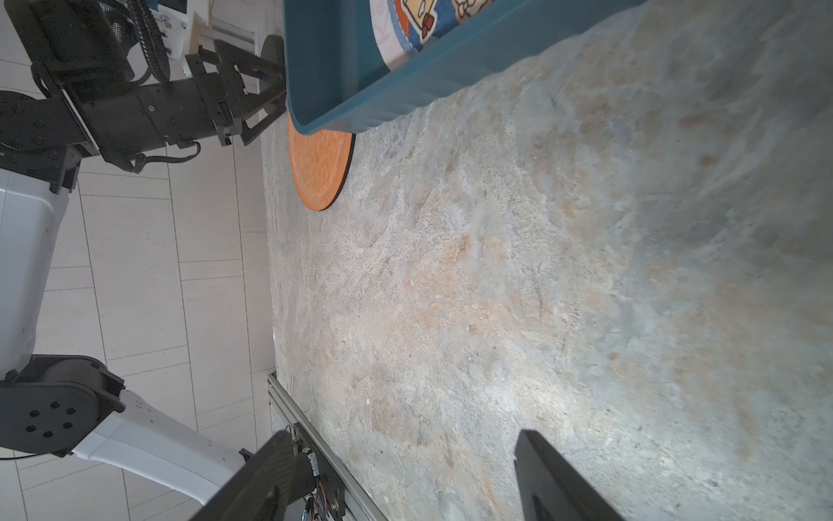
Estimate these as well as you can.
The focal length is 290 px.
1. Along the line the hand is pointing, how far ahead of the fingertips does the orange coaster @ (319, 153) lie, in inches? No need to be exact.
approx. 15 inches
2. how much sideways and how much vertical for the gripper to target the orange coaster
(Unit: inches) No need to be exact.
left: 5 inches, then up: 2 inches
